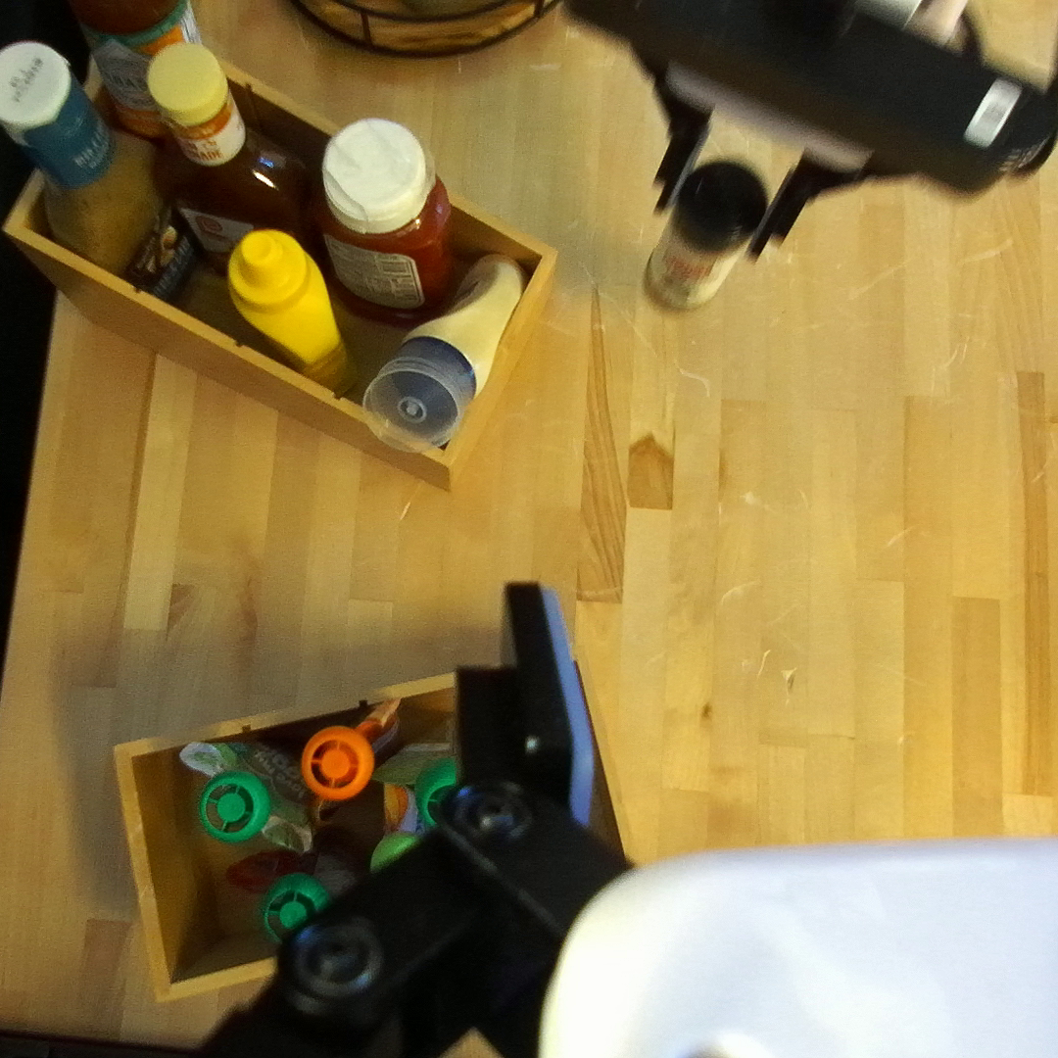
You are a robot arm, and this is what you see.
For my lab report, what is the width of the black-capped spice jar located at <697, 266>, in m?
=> 0.04
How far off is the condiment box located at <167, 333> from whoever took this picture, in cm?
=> 61
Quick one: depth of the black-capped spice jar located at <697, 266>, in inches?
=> 22
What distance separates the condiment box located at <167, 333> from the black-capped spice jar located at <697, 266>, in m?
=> 0.30
